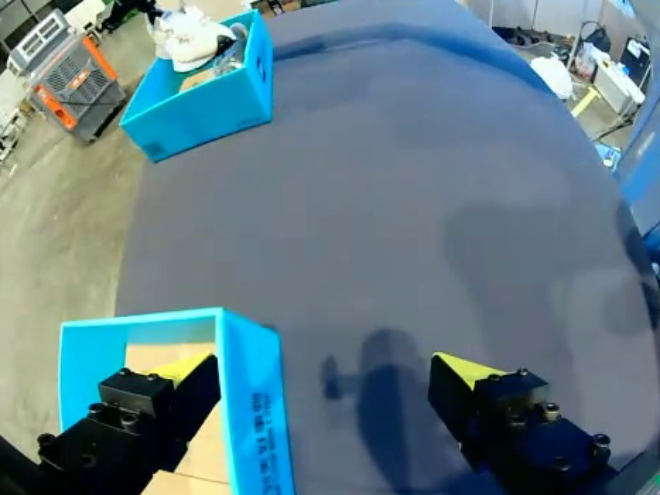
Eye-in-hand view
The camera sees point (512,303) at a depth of 334 millimetres.
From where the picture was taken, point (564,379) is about 274 millimetres away.
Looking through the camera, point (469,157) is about 437 millimetres away.
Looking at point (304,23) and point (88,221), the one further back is point (88,221).
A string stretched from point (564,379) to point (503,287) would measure 161 millimetres.
